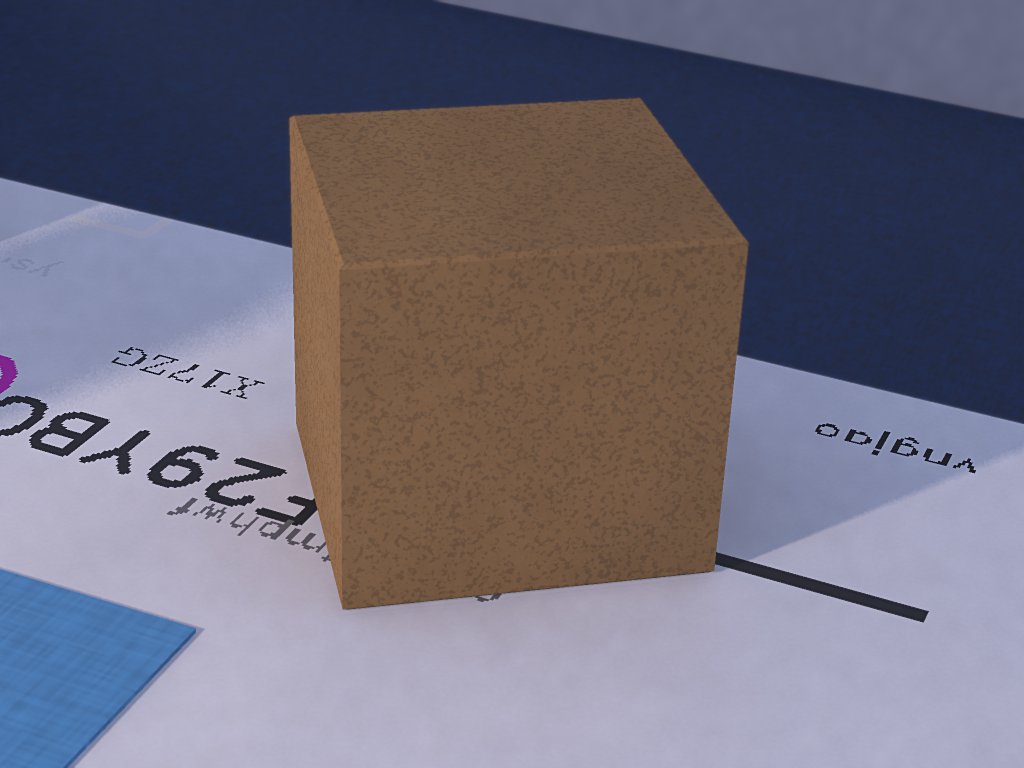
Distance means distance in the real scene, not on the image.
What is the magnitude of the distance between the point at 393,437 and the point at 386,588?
31 mm

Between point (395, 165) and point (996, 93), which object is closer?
point (395, 165)

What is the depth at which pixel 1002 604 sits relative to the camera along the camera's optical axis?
36.0cm

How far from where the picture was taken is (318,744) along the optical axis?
320 millimetres

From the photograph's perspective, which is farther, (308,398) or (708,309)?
(308,398)

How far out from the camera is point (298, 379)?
394 millimetres

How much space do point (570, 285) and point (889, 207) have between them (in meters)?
2.240

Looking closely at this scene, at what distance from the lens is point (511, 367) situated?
33.3 cm

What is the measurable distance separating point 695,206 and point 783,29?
262.7 centimetres

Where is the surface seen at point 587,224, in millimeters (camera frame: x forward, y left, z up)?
(334, -13, 27)

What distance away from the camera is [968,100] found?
281.6 centimetres

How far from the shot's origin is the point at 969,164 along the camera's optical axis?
263.8 cm

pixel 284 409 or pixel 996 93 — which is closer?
pixel 284 409

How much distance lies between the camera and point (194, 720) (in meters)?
0.324

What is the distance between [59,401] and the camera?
0.411 meters

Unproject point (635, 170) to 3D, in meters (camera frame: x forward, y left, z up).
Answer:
(0.354, -0.022, 0.038)
